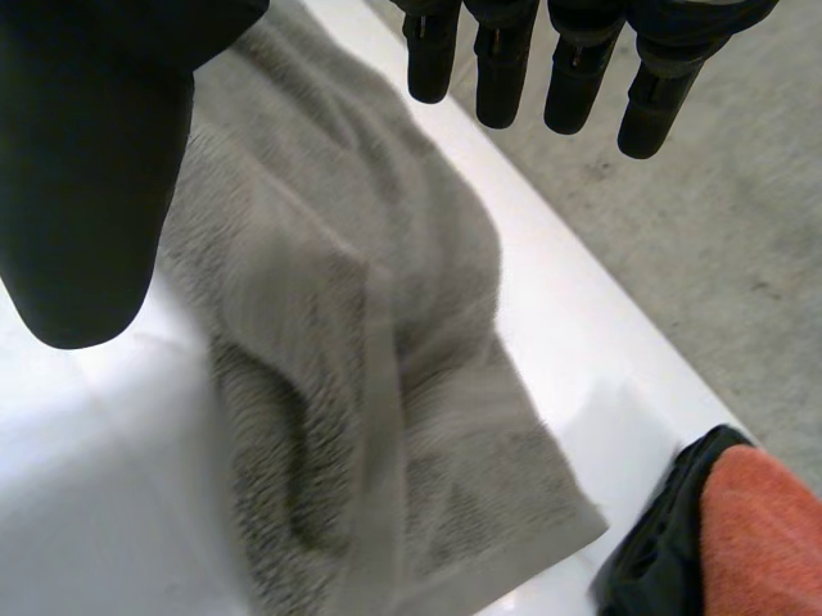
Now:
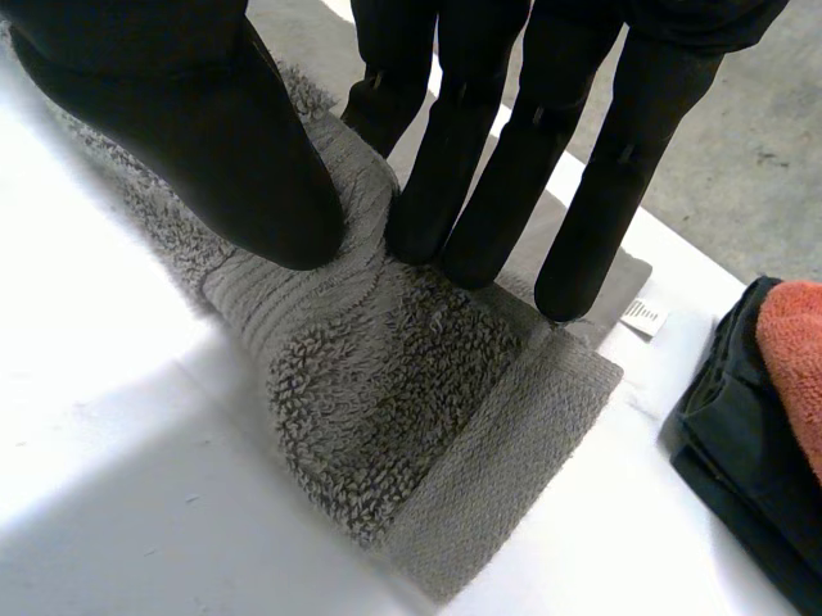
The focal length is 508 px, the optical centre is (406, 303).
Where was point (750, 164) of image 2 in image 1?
[744, 289]
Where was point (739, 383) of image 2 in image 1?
[671, 554]
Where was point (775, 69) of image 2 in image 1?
[781, 208]
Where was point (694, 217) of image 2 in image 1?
[683, 325]
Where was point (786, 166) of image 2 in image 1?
[777, 298]
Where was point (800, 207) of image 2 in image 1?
[784, 339]
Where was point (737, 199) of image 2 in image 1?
[727, 318]
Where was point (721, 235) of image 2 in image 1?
[705, 347]
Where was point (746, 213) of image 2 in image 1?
[733, 333]
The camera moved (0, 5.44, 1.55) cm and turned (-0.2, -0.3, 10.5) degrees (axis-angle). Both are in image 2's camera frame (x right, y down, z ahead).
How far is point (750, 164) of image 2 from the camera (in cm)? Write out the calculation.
In image 1: (744, 289)
Lens distortion: small
Corrected for the turn = (744, 289) rotated by (0.2, 0.3, -10.5) degrees = (740, 225)
Disparity in y = 225 - 164 = 61 px
Pixels from centre = 225 - 303 = -78 px
Depth = (focal length × move down - pixels from centre × move ahead) / disparity = (508 × 5.44 - (-78) × 1.55) / 61 = (2763.52 - (-120.9)) / 61 = 2884.42 / 61 = 47.3 cm
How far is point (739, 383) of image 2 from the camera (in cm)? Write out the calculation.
In image 1: (671, 554)
Lens distortion: small
Corrected for the turn = (671, 554) rotated by (0.2, 0.3, -10.5) degrees = (715, 500)
Disparity in y = 500 - 383 = 117 px
Pixels from centre = 500 - 303 = 197 px
Depth = (focal length × move down - pixels from centre × move ahead) / disparity = (508 × 5.44 - 197 × 1.55) / 117 = (2763.52 - 305.35) / 117 = 2458.17 / 117 = 21.0 cm
